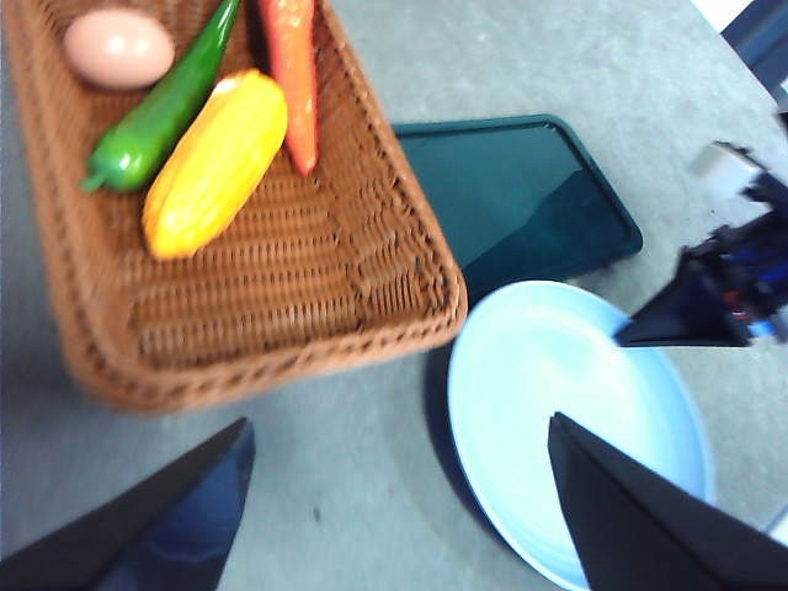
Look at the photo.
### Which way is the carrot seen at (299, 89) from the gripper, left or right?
Going by the photo, left.

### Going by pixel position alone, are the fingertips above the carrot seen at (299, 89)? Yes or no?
No.

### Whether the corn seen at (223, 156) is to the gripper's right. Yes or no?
no

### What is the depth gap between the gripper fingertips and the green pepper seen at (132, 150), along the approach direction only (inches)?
7.8 in along the approach axis.

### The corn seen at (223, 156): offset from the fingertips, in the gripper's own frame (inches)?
Using the gripper's own axes, the move from the fingertips to the corn seen at (223, 156) is 3.9 in to the left, 1.4 in up and 8.1 in forward.

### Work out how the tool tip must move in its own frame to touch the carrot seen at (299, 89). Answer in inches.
Move 2.7 in to the left, 2.7 in up and 11.1 in forward.

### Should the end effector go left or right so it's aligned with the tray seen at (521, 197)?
My answer: right.

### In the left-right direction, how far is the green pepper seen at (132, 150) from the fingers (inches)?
Around 5.6 in to the left.

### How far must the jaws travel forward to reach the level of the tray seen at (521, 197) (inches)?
Still 14.9 in.

